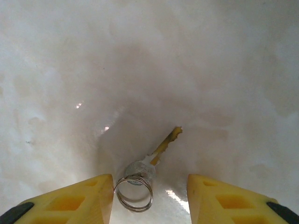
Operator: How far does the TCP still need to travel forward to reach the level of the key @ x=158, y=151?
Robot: 6 mm in the pointing direction.
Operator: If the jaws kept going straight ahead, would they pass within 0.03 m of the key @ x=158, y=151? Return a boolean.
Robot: true
